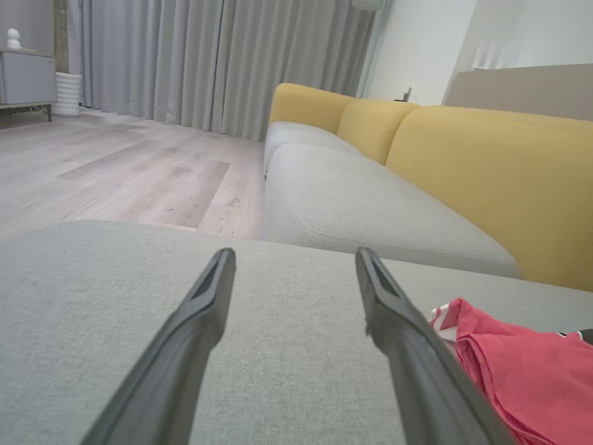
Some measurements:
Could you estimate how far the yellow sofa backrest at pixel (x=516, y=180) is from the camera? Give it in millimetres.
790 millimetres, roughly.
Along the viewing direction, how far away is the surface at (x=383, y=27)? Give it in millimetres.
About 2931 millimetres from the camera.
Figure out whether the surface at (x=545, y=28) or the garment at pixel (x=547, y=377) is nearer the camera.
The garment at pixel (x=547, y=377) is closer.
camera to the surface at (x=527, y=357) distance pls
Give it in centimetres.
The depth is 21.6 centimetres.
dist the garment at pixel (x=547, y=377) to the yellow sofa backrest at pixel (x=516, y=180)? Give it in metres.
They're about 0.744 metres apart.
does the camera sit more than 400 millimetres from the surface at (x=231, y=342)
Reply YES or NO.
NO.
